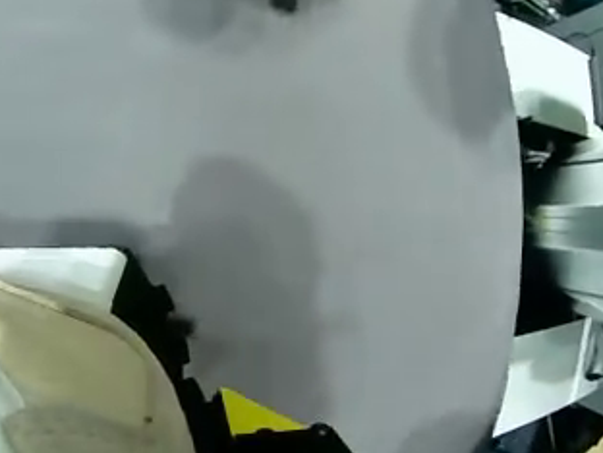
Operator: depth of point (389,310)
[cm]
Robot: 35.0 centimeters
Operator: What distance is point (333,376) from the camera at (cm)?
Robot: 33.5 centimeters
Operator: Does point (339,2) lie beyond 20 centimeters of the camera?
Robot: yep
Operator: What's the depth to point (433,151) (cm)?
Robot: 36.1 centimeters
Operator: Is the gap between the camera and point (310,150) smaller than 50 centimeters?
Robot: yep
